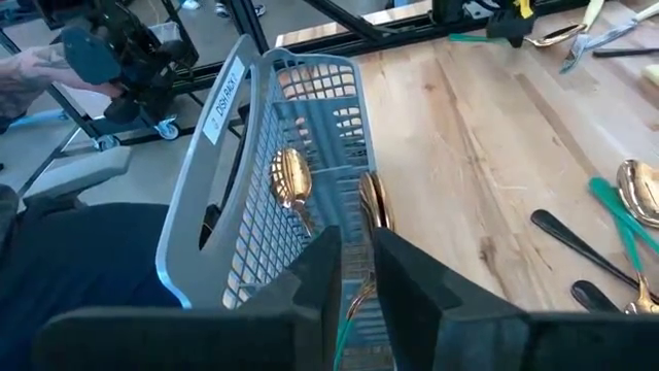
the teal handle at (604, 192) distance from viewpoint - 31.9 centimetres
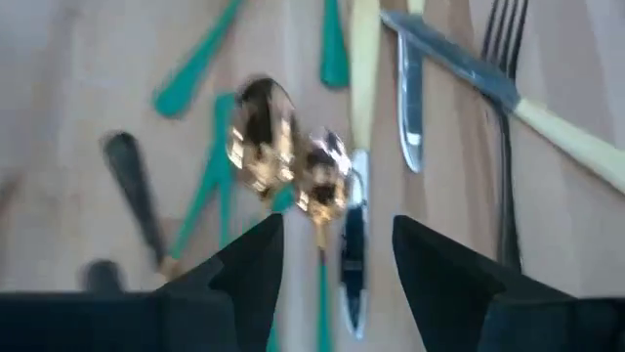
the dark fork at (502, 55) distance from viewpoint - 20.7 centimetres
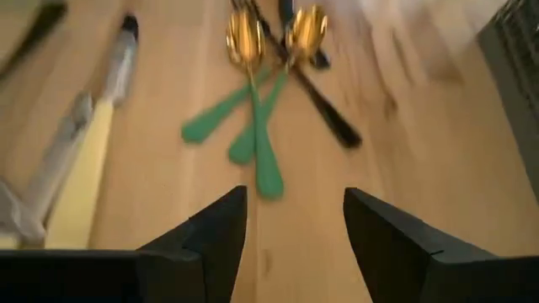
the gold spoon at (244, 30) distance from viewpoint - 25.0 centimetres
